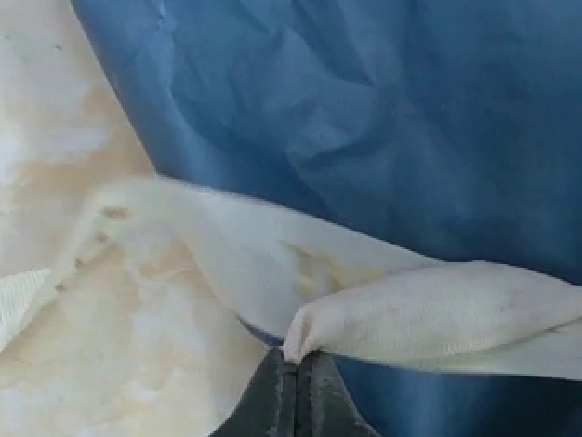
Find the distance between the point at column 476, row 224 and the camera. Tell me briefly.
Maybe 0.174 m.
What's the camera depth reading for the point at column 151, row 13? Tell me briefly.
0.173 m.
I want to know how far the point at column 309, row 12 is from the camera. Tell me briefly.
About 0.174 m.
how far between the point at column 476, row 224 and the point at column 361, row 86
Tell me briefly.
Approximately 0.039 m.
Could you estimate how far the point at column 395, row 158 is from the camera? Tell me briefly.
The camera is 0.174 m from the point at column 395, row 158.
